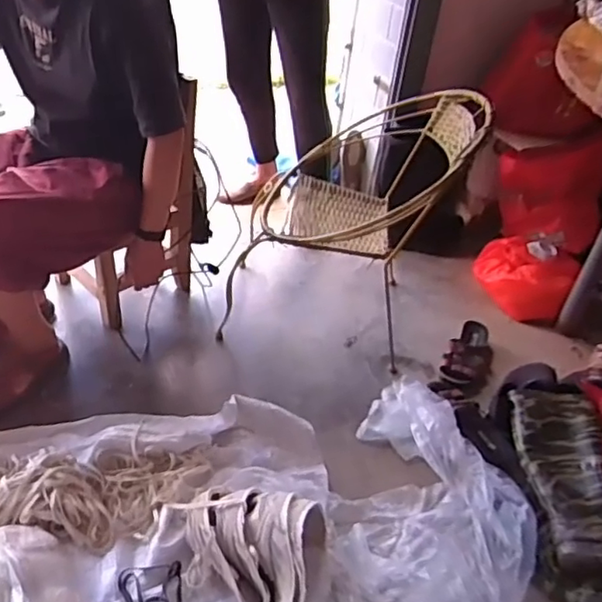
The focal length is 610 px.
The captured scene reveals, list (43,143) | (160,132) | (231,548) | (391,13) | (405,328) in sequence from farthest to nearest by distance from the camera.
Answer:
1. (391,13)
2. (405,328)
3. (43,143)
4. (160,132)
5. (231,548)

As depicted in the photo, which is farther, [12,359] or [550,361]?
[550,361]

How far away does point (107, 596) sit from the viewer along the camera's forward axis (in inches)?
38.67

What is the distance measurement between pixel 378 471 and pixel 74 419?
25.84 inches

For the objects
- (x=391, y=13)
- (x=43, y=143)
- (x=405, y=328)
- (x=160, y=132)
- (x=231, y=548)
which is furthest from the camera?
(x=391, y=13)

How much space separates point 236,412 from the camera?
1308 millimetres

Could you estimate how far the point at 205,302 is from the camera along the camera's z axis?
1662mm

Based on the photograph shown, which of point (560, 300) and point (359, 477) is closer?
point (359, 477)

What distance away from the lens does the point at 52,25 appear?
1.08 m

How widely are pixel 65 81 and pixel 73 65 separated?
0.04m

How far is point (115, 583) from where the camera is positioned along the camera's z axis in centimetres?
100.3

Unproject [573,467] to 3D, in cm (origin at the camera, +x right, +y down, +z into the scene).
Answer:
(52.2, 32.2, 124.6)

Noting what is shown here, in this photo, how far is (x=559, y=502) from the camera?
3.970ft

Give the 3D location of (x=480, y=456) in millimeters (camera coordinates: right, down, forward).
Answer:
(357, 315, 1280)

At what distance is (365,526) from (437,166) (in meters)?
0.81

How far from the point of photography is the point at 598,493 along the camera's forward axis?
119.3 centimetres

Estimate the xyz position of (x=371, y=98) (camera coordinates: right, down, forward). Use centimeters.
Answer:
(23.3, -68.9, 208.6)

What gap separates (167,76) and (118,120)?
130 millimetres

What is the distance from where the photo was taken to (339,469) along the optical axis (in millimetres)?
1245

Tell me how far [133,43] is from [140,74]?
0.179 feet

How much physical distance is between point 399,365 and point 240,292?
47.5 cm

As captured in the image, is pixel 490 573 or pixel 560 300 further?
pixel 560 300

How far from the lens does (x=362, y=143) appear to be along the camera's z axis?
217.3cm
